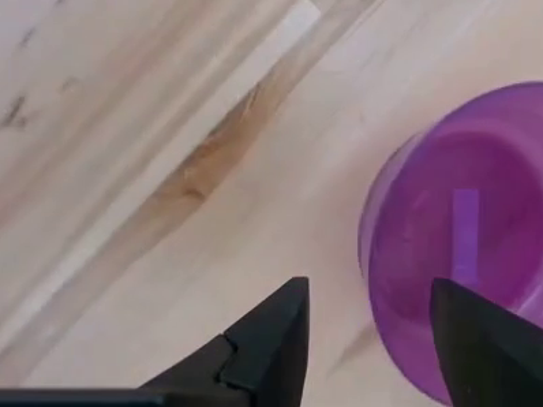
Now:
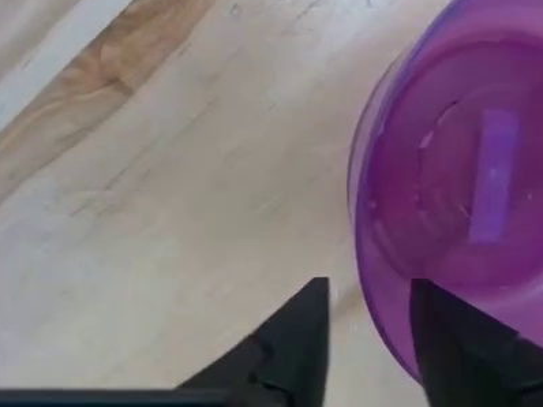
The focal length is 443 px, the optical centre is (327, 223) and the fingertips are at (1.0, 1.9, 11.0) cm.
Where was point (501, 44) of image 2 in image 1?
[468, 142]
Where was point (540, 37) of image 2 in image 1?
[494, 135]
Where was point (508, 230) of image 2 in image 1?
[480, 276]
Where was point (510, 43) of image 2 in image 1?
[474, 140]
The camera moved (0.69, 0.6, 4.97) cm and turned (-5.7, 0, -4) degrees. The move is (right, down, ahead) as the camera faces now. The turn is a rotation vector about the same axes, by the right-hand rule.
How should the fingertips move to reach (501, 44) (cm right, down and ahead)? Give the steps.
Match in image 1: (468, 142)
Lens distortion: small
Without the rotation = (468, 142) rotated by (5.7, 0, 4) degrees = (478, 106)
Parallax in y = 106 - 44 = 62 px
Pixels from centre = 106 - 223 = -117 px
Depth = (focal length · move down - pixels from centre · move ahead) / parallax = (443 · 0.6 - (-117) · 4.97) / 62 = (265.8 - (-581.49)) / 62 = 847.29 / 62 = 13.7 cm
Right of the camera = (x - centre x) · depth / focal length = (501 - 327) · 13.7 / 443 = 5.4 cm
Down from the camera = (y - centre y) · depth / focal length = (44 - 223) · 13.7 / 443 = -5.5 cm
Offset = (right, down, depth) - fingertips = (5.4, -5.5, 13.7) - (1.0, 1.9, 11.0) = (4.4, -7.4, 2.7) cm
Between the fingers? no
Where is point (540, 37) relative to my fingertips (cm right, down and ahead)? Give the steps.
Match in image 1: (494, 135)
Lens distortion: small
Without the rotation = (494, 135) rotated by (5.7, 0, 4) degrees = (505, 100)
Parallax in y = 100 - 37 = 63 px
Pixels from centre = 100 - 223 = -123 px
Depth = (focal length · move down - pixels from centre · move ahead) / parallax = (443 · 0.6 - (-123) · 4.97) / 63 = (265.8 - (-611.31)) / 63 = 877.11 / 63 = 13.9 cm
Right of the camera = (x - centre x) · depth / focal length = (540 - 327) · 13.9 / 443 = 6.7 cm
Down from the camera = (y - centre y) · depth / focal length = (37 - 223) · 13.9 / 443 = -5.8 cm
Offset = (right, down, depth) - fingertips = (6.7, -5.8, 13.9) - (1.0, 1.9, 11.0) = (5.7, -7.7, 2.9) cm
Between the fingers? no
